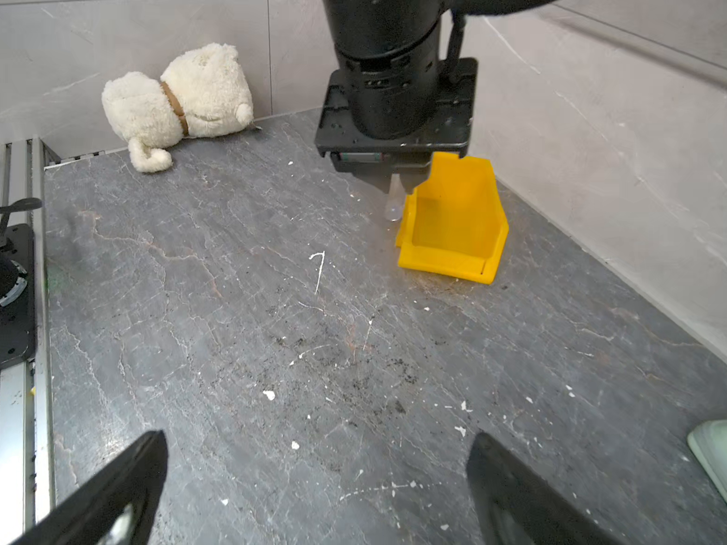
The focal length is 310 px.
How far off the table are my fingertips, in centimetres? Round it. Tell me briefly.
The tips are 23 cm up.
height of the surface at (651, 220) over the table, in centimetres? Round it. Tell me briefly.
Its height is 6 cm.
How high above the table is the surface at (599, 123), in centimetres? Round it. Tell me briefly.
Its height is 13 cm.
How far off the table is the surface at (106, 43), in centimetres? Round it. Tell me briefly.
Its height is 12 cm.
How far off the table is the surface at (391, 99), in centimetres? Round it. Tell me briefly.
Its height is 26 cm.
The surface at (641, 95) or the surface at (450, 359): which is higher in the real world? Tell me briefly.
It's the surface at (641, 95).
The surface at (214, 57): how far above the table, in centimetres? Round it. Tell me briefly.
Its height is 11 cm.
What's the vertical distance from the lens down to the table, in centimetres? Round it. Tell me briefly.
The camera is at 33 cm.
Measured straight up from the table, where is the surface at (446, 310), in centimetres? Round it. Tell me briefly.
It's 0 cm up.
